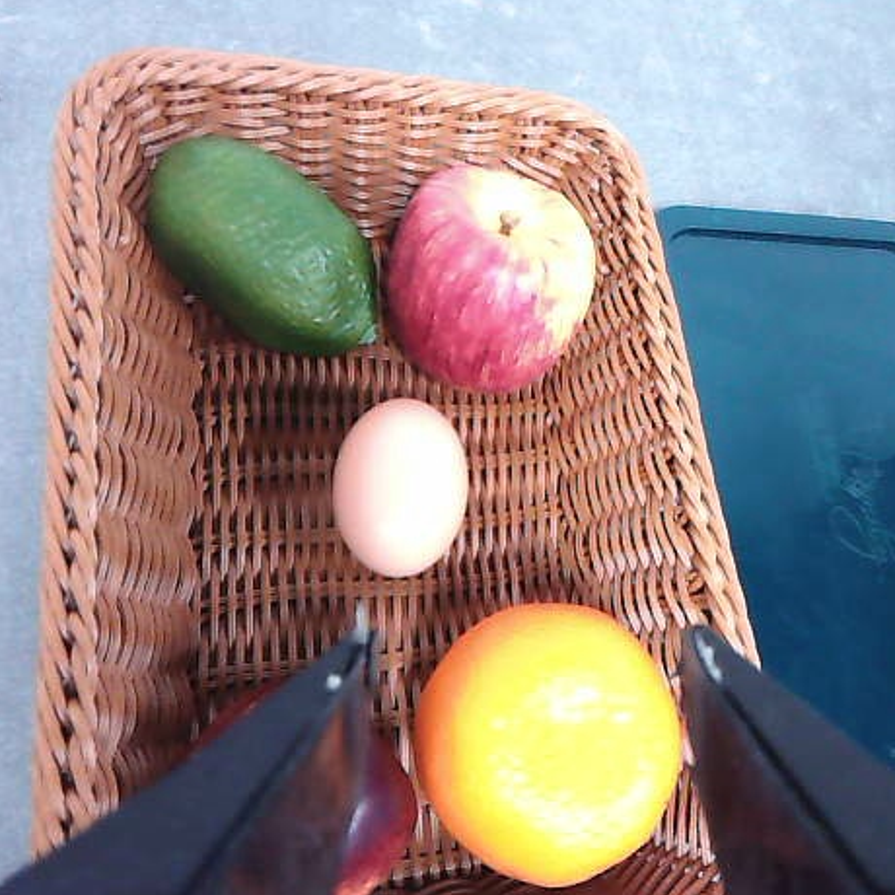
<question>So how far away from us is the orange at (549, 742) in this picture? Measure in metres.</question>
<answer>Maybe 0.239 metres.</answer>
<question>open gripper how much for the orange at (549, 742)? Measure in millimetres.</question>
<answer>Just about 75 millimetres.</answer>
